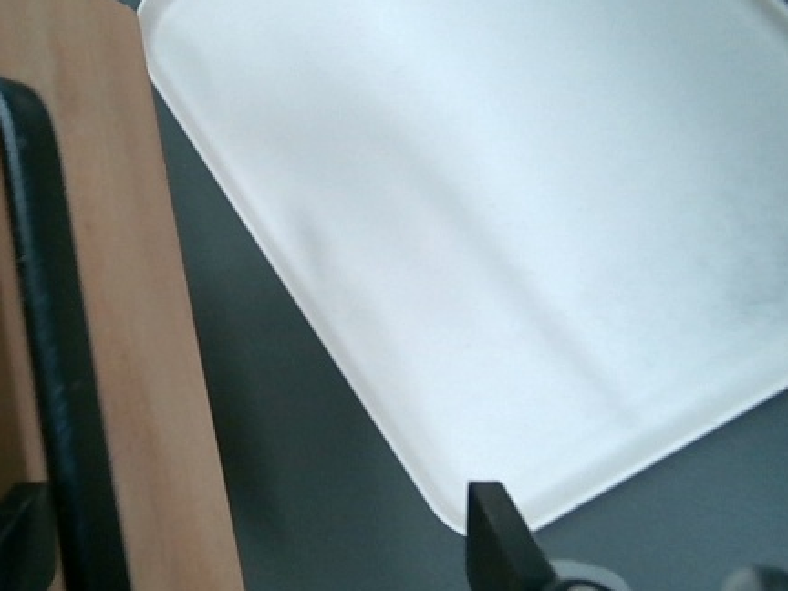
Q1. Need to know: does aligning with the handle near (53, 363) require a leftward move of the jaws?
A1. Yes.

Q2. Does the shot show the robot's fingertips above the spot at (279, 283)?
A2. No.

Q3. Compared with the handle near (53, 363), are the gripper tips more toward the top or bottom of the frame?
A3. Bottom.

